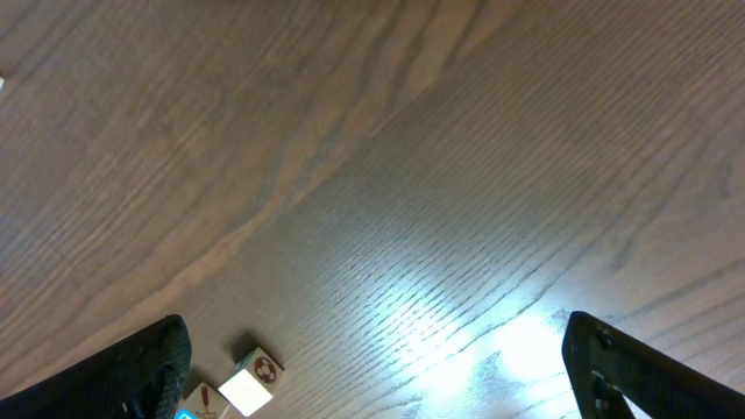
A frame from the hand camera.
hmm, the cream cube at <249, 385>... left of my hand or right?
Options: left | right
-> left
How far in the gripper's pointing direction does the cream cube at <249, 385> lie beyond the fingertips?
Options: 6.4 cm | 23.6 cm | 12.3 cm | 3.3 cm
-> 12.3 cm
I'm the arm. In my wrist camera, how far is the cream cube at <249, 385> above or below where I'm pointing?
Options: 16.0 cm down | 16.0 cm up
-> 16.0 cm down
